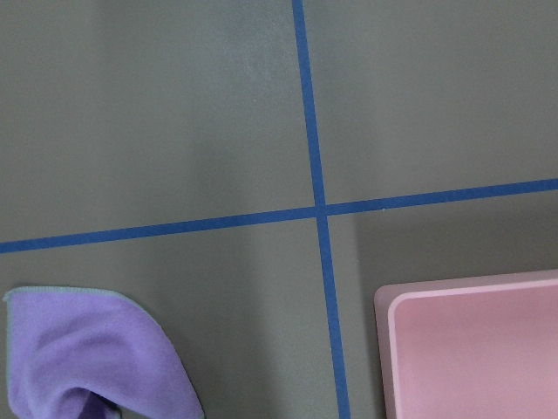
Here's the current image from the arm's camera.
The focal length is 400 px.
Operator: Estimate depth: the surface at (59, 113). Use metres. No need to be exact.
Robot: 0.38 m
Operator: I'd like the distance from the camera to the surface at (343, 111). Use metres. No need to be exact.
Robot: 0.37 m
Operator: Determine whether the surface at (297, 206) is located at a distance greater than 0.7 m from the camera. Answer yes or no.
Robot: no
